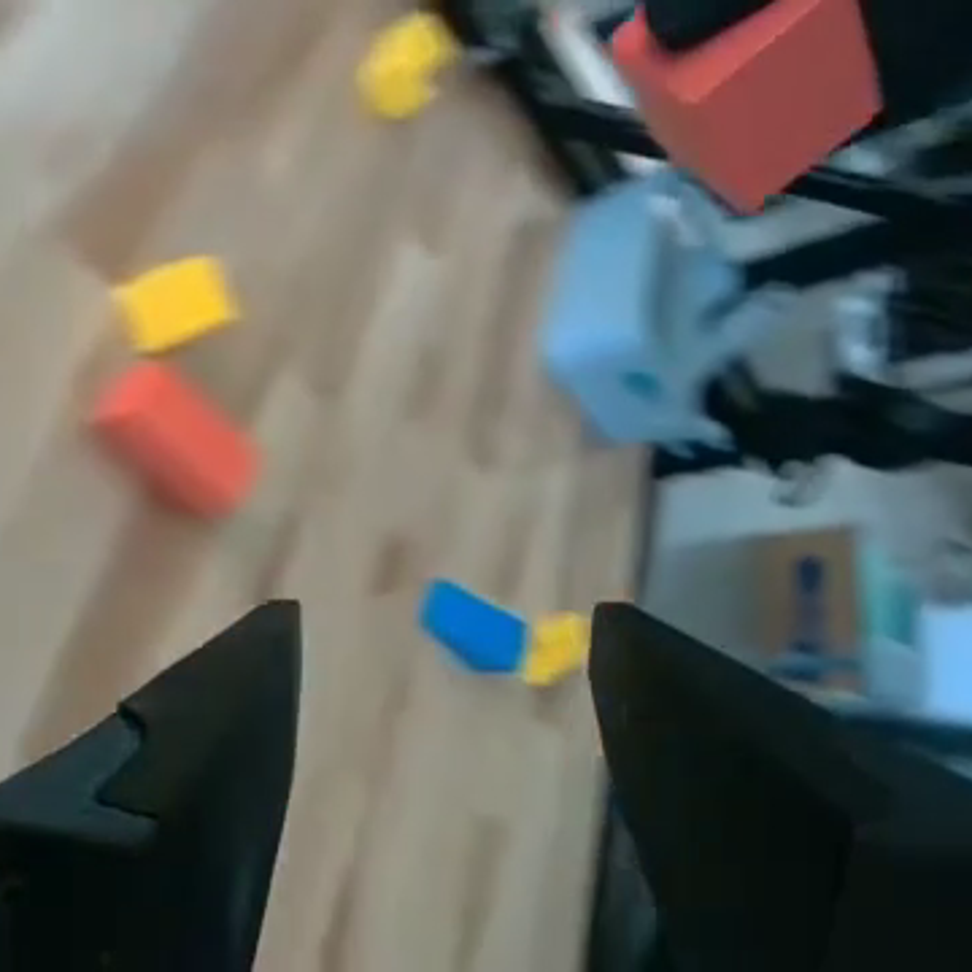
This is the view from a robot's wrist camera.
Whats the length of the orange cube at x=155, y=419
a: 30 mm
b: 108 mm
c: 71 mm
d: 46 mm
c

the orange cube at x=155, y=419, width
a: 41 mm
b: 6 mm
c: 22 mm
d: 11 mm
a

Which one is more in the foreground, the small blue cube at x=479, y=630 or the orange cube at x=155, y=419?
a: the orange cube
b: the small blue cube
a

